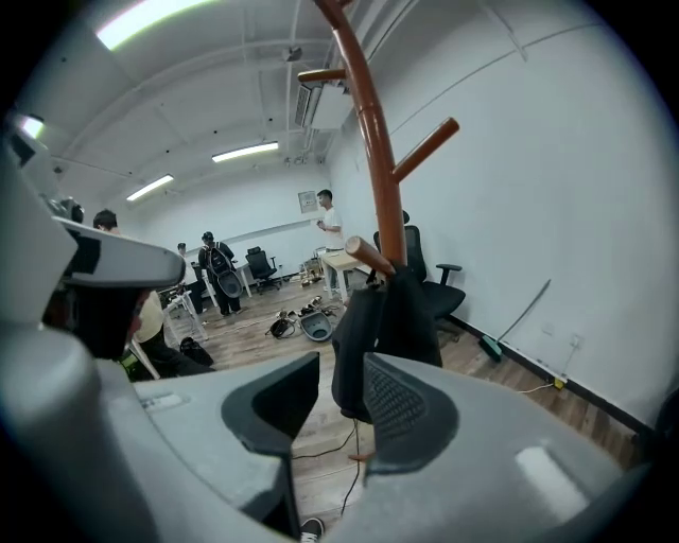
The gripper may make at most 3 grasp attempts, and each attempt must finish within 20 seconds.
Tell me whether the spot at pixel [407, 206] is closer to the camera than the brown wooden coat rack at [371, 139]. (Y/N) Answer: N
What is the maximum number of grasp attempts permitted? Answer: 3 attempts
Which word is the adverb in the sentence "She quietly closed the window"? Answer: Quietly
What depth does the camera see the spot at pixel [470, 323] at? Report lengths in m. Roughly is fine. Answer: 1.3
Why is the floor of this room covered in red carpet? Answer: It is not; the floor has a wood-plank appearance.
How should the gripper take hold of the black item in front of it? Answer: Grip the fabric gently and lift it upwards.
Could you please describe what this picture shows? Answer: A robotic gripper is positioned near a wooden stand with a black item hanging from it, in a white-walled room where several people are standing or seated in the background.
